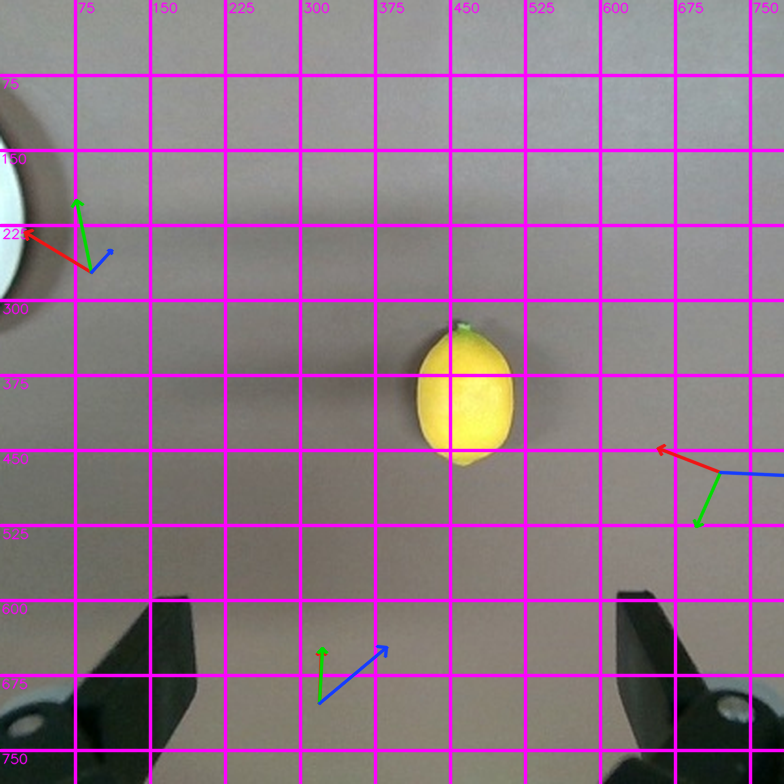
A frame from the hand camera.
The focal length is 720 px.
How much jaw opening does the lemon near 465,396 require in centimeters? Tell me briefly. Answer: Just about 7.4cm.
